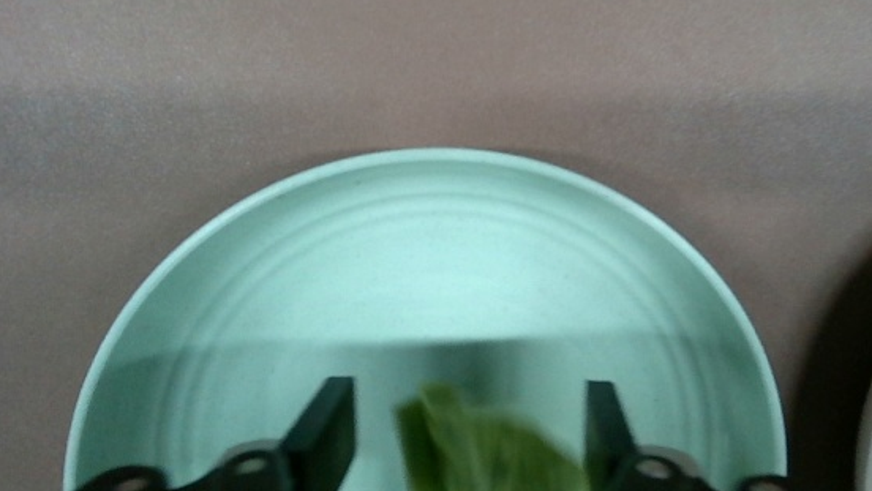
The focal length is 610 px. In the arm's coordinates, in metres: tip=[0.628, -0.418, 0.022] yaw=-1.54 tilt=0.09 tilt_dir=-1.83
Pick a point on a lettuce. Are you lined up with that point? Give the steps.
Lettuce: at (490, 480)
Where the gripper would land: (468, 424)
Gap right in the image ≈ 0.005 m
Gap up in the image ≈ -0.013 m
Image right, in the arm's axes = (cos(yaw), sin(yaw)) = (cos(-1.54), sin(-1.54)) = (0.031, -1.000)
Image up, in the arm's axes = (-sin(yaw), cos(yaw)) = (1.000, 0.031)
Move = gap right · image right + gap up · image up = 0.005 · (0.031, -1.000) + (-0.013) · (1.000, 0.031) = (-0.013, -0.005) m
New position = tip + move = (0.628, -0.418) + (-0.013, -0.005) = (0.615, -0.423) m
Distance to move = √((-0.013)² + (-0.005)²) = 0.014 m
Lined up (within 0.02 m)? 0.014 < 0.02, so yes
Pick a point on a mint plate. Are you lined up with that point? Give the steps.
Mint plate: at (424, 229)
Where the gripper would land: (468, 424)
Gap right in the image ≈ -0.010 m
Gap up in the image ≈ 0.051 m
Image right, in the arm's axes = (cos(yaw), sin(yaw)) = (cos(-1.54), sin(-1.54)) = (0.031, -1.000)
Image up, in the arm's axes = (-sin(yaw), cos(yaw)) = (1.000, 0.031)
Move = gap right · image right + gap up · image up = -0.010 · (0.031, -1.000) + 0.051 · (1.000, 0.031) = (0.051, 0.012) m
New position = tip + move = (0.628, -0.418) + (0.051, 0.012) = (0.679, -0.406) m
Distance to move = √(0.051² + 0.012²) = 0.052 m
Lined up (within 0.02 m)? 0.052 ≥ 0.02, so no
